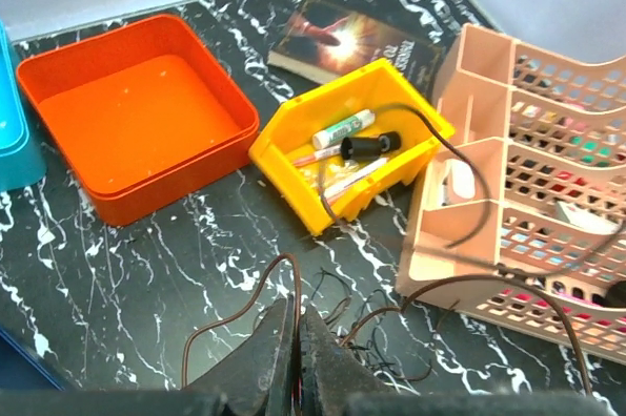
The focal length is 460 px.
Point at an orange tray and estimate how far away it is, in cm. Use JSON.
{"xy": [147, 112], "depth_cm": 51.2}
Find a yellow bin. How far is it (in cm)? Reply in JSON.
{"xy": [374, 86], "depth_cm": 51.7}
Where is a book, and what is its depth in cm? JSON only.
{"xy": [334, 41], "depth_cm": 59.7}
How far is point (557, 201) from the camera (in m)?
0.520
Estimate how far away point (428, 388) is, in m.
0.441
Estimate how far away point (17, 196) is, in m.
0.449
